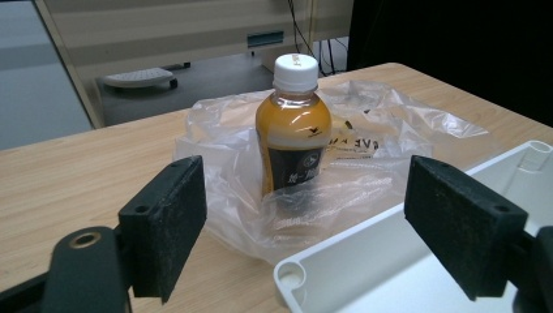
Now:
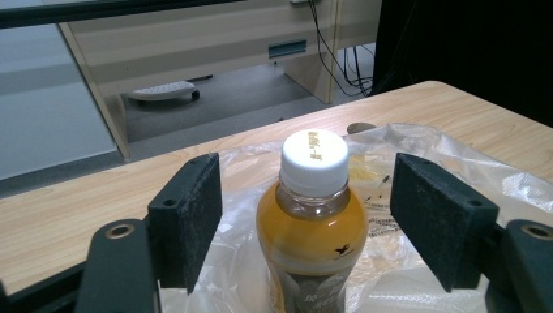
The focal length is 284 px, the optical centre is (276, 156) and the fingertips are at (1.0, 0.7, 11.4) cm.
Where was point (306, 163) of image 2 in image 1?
[291, 67]
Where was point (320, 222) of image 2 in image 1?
[299, 110]
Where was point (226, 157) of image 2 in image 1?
[221, 103]
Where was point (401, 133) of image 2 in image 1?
[360, 87]
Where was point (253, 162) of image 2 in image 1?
[245, 110]
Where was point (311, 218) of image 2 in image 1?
[293, 108]
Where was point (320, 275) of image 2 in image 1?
[299, 150]
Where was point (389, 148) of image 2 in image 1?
[351, 98]
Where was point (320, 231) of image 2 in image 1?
[299, 117]
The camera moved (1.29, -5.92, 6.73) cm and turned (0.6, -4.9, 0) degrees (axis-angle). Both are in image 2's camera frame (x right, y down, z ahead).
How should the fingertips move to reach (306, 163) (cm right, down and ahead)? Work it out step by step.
In image 1: (291, 67)
Lens distortion: small
Corrected for the turn = (291, 67) rotated by (-0.6, 4.9, 0) degrees = (315, 70)
Shift in y = 70 - 163 = -93 px
Pixels from centre = 70 - 156 = -86 px
Depth = (focal length * move down - pixels from centre * move ahead) / shift = (284 * (-5.92) - (-86) * 6.73) / (-93) = (-1681.28 - (-578.78)) / (-93) = -1102.5 / (-93) = 11.9 cm
Right of the camera = (x - centre x) * depth / focal length = (306 - 276) * 11.9 / 284 = 1.3 cm
Down from the camera = (y - centre y) * depth / focal length = (163 - 156) * 11.9 / 284 = 0.3 cm
Offset = (right, down, depth) - fingertips = (1.3, 0.3, 11.9) - (1.0, 0.7, 11.4) = (0.3, -0.4, 0.5) cm
Between the fingers? maybe
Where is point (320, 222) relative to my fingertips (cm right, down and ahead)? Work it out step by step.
In image 1: (299, 110)
Lens distortion: small
Corrected for the turn = (299, 110) rotated by (-0.6, 4.9, 0) degrees = (324, 113)
Shift in y = 113 - 222 = -109 px
Pixels from centre = 113 - 156 = -43 px
Depth = (focal length * move down - pixels from centre * move ahead) / shift = (284 * (-5.92) - (-43) * 6.73) / (-109) = (-1681.28 - (-289.39)) / (-109) = -1391.89 / (-109) = 12.8 cm
Right of the camera = (x - centre x) * depth / focal length = (320 - 276) * 12.8 / 284 = 2.0 cm
Down from the camera = (y - centre y) * depth / focal length = (222 - 156) * 12.8 / 284 = 3.0 cm
Offset = (right, down, depth) - fingertips = (2.0, 3.0, 12.8) - (1.0, 0.7, 11.4) = (1.0, 2.3, 1.4) cm
Between the fingers? no
